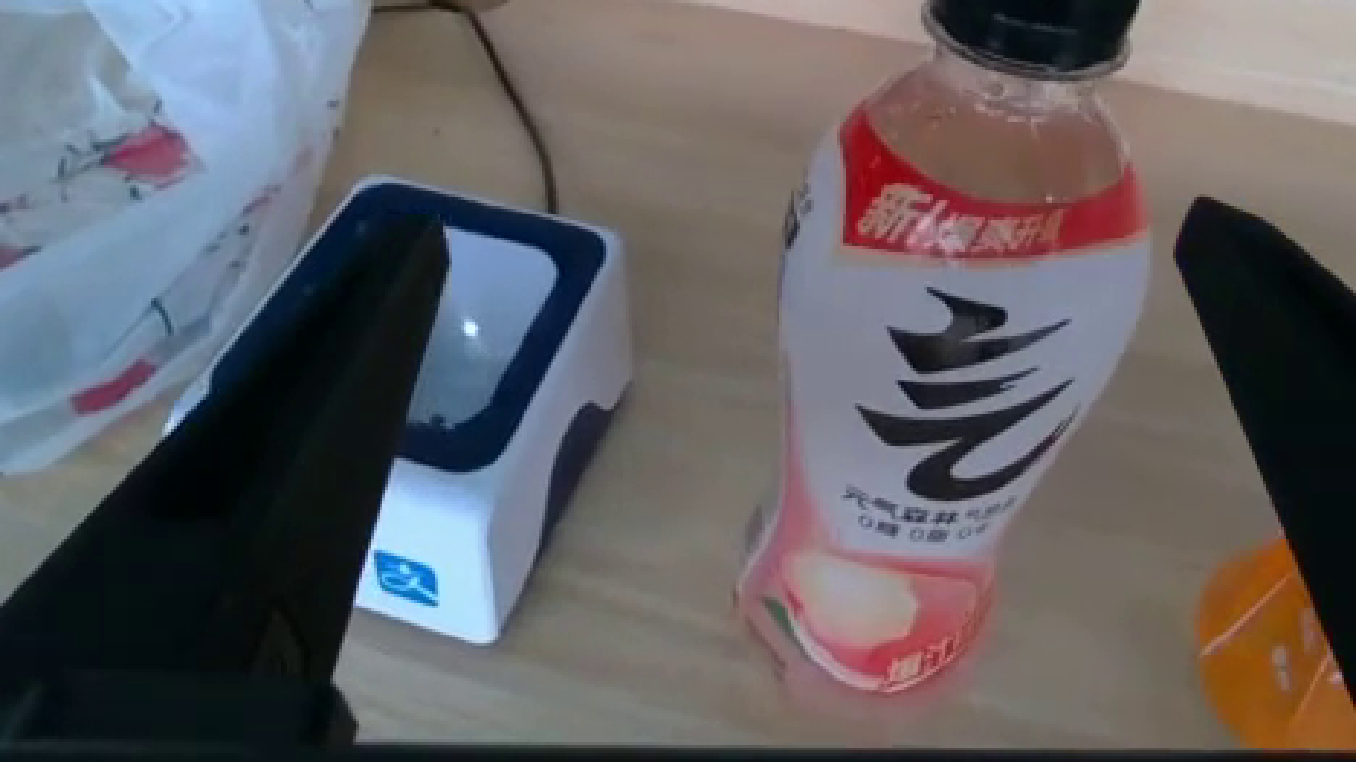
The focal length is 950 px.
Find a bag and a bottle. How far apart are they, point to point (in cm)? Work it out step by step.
Bag: at (94, 27), depth ≈ 44.3 cm
Bottle: at (969, 253), depth ≈ 13.8 cm
Offset in the image plane ≈ 35.7 cm
Depth offset = 44.3 − 13.8 = 30.5 cm
Total distance = √(offset in the image plane² + depth offset²) = √(35.7² + 30.5²) = 47.0 cm
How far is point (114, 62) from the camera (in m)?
0.442
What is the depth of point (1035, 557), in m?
0.302
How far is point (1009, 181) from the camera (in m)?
0.133
